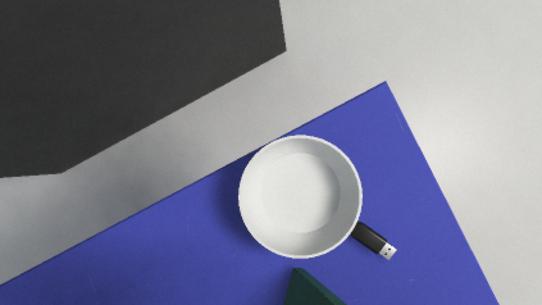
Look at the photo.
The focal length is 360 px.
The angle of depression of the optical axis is 85 degrees.
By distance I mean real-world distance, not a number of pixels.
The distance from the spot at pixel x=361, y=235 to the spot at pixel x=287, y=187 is 0.08 m.
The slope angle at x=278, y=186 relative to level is 0 degrees.
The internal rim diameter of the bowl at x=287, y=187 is 0.09 m.
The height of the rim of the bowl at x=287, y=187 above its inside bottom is 0.03 m.
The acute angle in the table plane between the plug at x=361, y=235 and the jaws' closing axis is 37 degrees.
